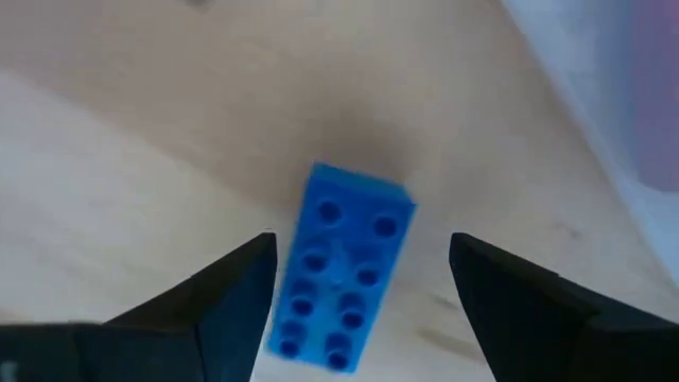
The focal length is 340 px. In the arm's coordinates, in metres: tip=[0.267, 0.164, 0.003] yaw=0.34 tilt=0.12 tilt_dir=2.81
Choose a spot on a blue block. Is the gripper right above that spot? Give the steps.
Blue block: pixel (342, 264)
Where the gripper would land: (372, 245)
Gap right in the picture ≈ -0.009 m
Gap up in the picture ≈ -0.003 m
Picture right, in the arm's axes = (cos(yaw), sin(yaw)) = (cos(0.34), sin(0.34)) = (0.943, 0.333)
Picture up, in the arm's axes = (-sin(yaw), cos(yaw)) = (-0.333, 0.943)
Move = gap right × picture right + gap up × picture up = -0.009 × (0.943, 0.333) + (-0.003) × (-0.333, 0.943) = (-0.007, -0.006) m
Target = tip + move = (0.267, 0.164) + (-0.007, -0.006) = (0.260, 0.158) m
Length of the move = √((-0.007)² + (-0.006)²) = 0.009 m
Lined up (within 0.02 m)? 0.009 < 0.02, so yes
